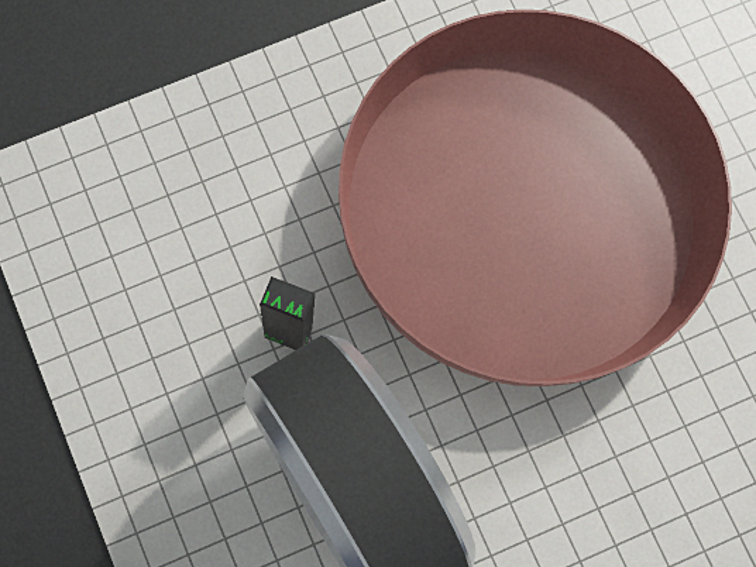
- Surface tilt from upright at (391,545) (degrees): 62
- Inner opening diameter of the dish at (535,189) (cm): 13.2
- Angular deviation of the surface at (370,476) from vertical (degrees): 86
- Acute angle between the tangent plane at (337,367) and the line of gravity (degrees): 48
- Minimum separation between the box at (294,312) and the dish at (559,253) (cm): 2.0
